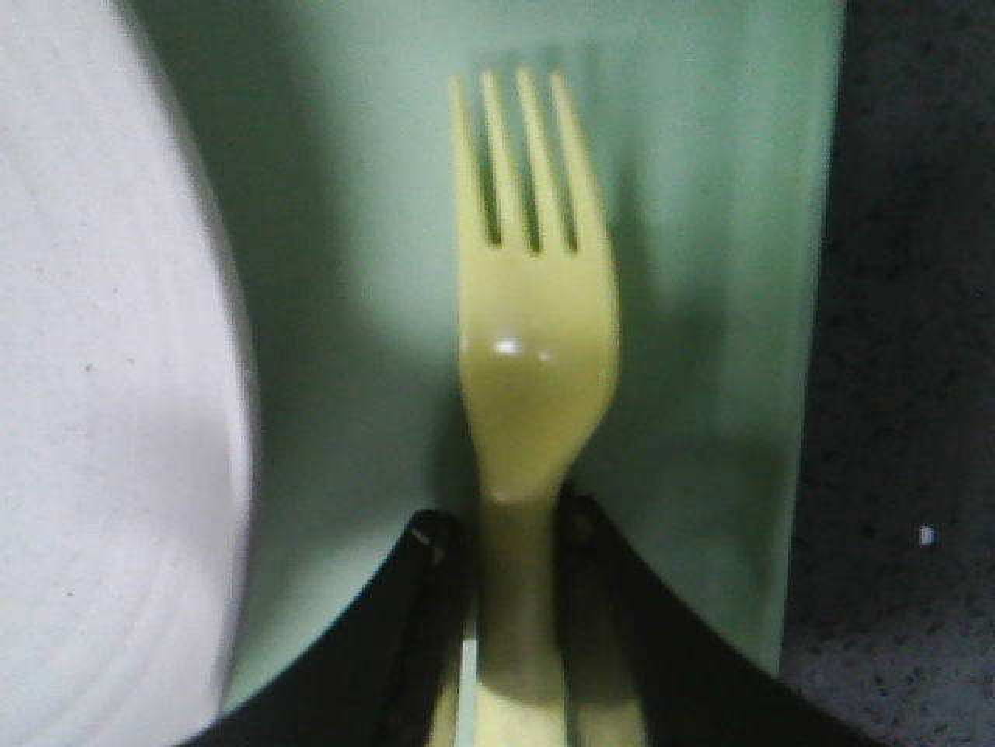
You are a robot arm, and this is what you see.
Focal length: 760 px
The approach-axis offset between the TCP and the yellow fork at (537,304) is 0.3in.
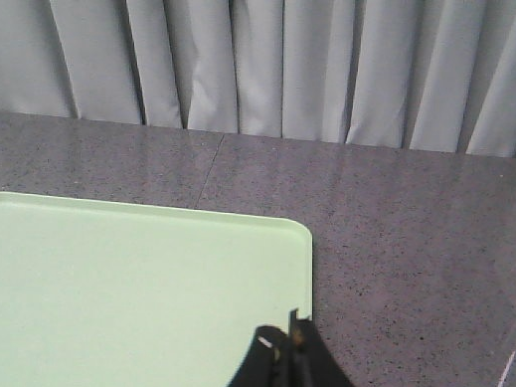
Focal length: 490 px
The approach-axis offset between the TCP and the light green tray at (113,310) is 10.7in.
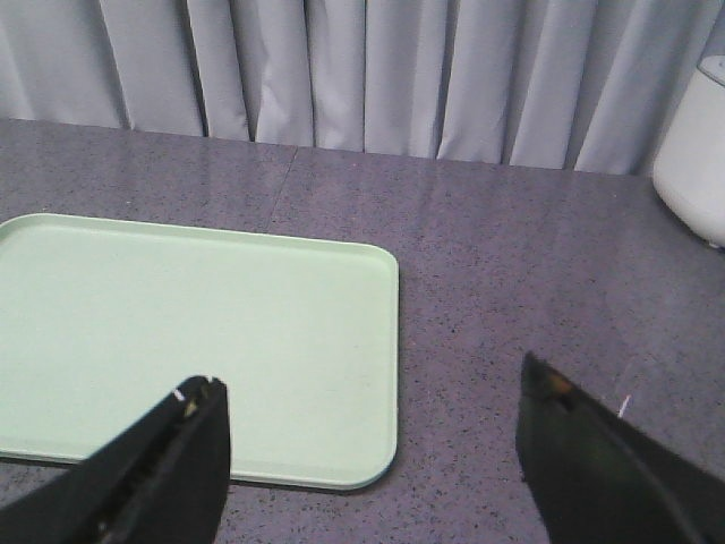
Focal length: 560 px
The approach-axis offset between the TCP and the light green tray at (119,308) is 12.3in.
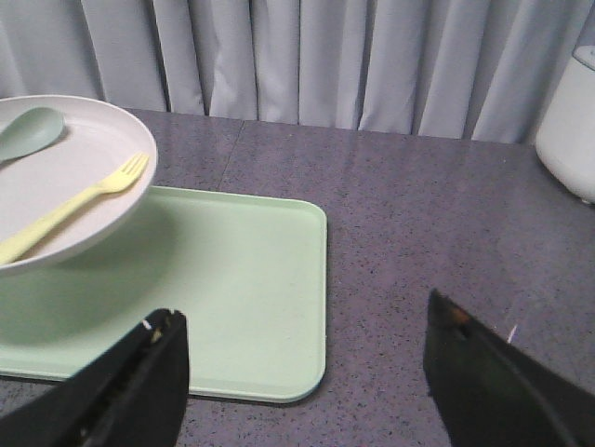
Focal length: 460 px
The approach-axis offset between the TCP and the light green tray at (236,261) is 12.4in.
